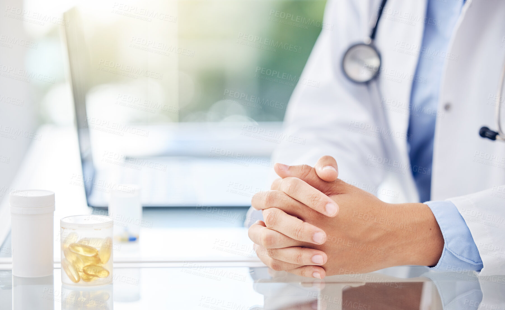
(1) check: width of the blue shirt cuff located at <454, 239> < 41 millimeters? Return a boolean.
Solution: false
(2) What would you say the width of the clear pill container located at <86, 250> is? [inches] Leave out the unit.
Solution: 2
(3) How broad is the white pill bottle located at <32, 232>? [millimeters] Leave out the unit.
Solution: 43
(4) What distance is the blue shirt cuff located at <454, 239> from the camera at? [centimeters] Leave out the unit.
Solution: 59
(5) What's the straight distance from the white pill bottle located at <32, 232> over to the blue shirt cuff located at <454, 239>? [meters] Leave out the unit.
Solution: 0.45
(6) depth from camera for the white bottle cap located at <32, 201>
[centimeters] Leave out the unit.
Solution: 53
